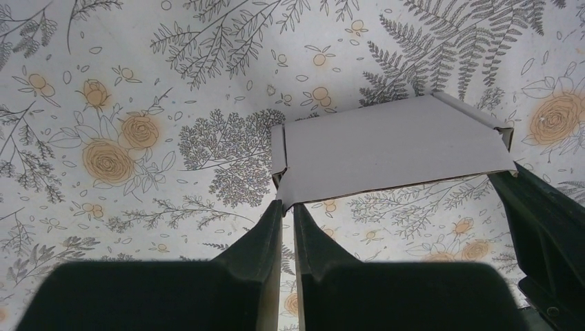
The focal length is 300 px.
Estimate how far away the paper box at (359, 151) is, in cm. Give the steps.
True size ≈ 12.9 cm
Edges: (272, 166), (509, 126)
Apparent size = √((509 - 272)² + (166 - 126)²) = 240 px
Distance from the camera = focal length × true size / apparent size = 300 × 12.9 / 240 = 16.1 cm
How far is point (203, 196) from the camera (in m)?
0.26
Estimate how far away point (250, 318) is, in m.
0.06
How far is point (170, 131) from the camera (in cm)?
23.0
